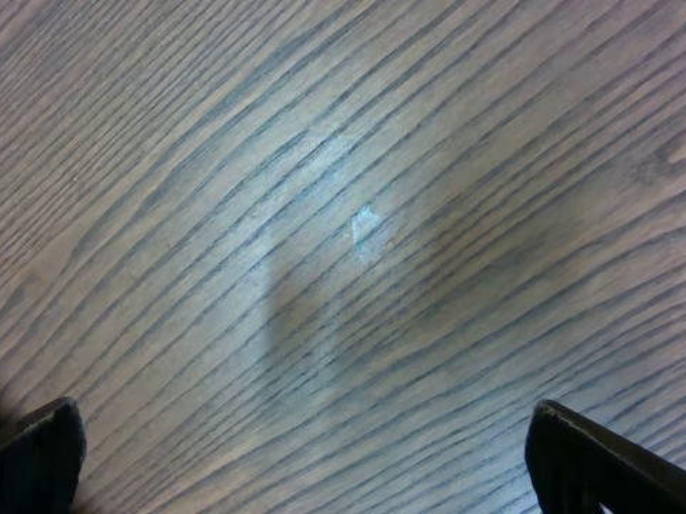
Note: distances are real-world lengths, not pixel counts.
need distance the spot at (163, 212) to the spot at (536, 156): approx 15 centimetres
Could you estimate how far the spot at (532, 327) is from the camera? The spot at (532, 327) sits about 18 centimetres away.
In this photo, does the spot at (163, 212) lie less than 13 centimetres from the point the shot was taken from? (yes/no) no
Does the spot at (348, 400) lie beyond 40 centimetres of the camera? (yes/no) no
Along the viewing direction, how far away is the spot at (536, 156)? 18 centimetres from the camera.
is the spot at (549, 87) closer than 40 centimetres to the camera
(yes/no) yes
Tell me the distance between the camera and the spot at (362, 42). Around 18 centimetres.
